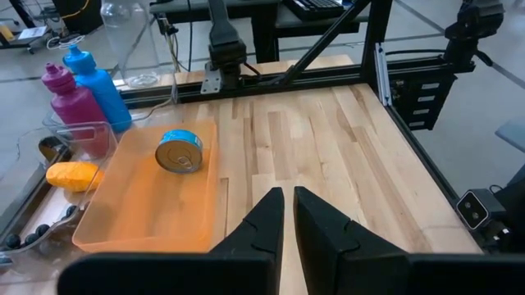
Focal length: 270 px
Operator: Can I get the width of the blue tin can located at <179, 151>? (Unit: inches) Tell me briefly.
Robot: Something like 3.2 in.
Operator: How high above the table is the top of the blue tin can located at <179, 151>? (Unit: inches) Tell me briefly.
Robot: It reaches 3.4 in.
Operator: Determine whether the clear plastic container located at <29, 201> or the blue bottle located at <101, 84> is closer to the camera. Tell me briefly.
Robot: Looks like the clear plastic container.
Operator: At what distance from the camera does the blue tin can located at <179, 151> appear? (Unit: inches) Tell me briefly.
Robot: 19.1 in, roughly.
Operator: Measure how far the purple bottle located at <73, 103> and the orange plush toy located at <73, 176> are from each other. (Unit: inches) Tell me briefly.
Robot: Roughly 5.5 in in a straight line.
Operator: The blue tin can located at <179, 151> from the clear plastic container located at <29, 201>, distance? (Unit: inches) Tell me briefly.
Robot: Roughly 11.4 in.
